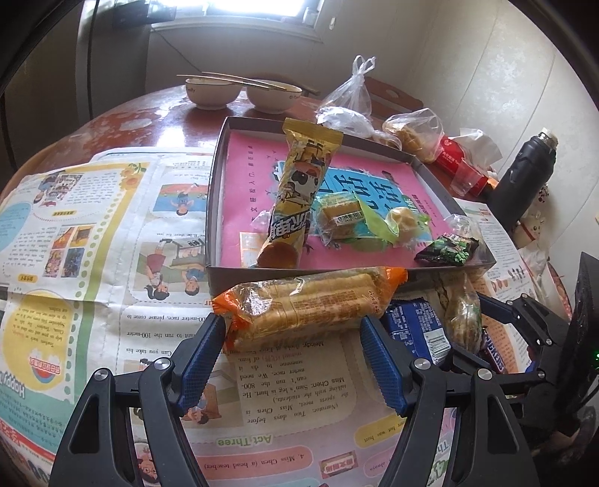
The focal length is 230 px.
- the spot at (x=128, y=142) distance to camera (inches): 9
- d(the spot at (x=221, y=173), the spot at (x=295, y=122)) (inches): 4
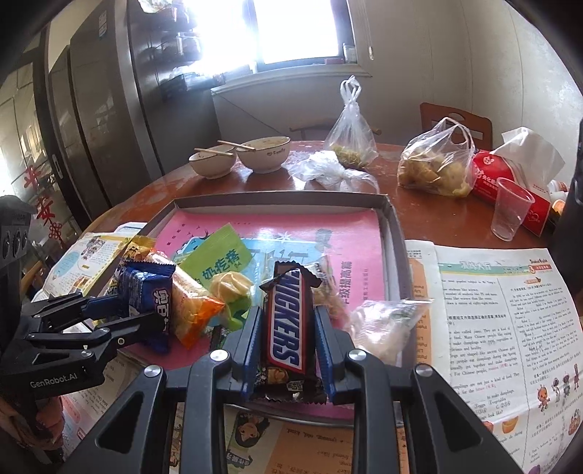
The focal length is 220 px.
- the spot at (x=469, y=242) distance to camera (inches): 8
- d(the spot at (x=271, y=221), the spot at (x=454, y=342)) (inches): 9
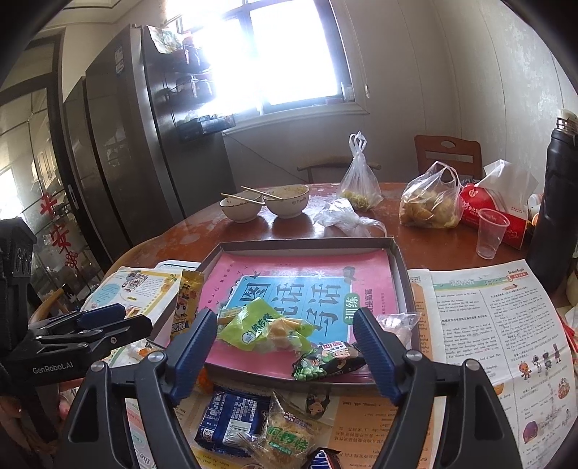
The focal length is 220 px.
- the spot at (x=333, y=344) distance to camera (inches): 7
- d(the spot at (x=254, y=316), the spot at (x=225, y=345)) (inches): 2
